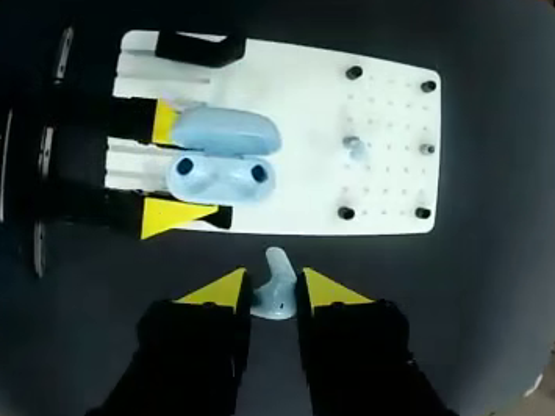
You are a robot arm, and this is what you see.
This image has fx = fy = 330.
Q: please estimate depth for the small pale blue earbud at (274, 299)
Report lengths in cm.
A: Maybe 10.2 centimetres.
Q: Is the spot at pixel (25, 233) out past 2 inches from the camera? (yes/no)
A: yes
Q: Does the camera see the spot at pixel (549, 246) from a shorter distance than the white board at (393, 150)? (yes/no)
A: no
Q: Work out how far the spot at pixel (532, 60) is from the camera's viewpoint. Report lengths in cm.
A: The spot at pixel (532, 60) sits about 31.3 centimetres away.
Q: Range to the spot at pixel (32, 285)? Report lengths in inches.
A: Maybe 9.6 inches.
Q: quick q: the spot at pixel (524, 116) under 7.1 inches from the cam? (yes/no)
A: no
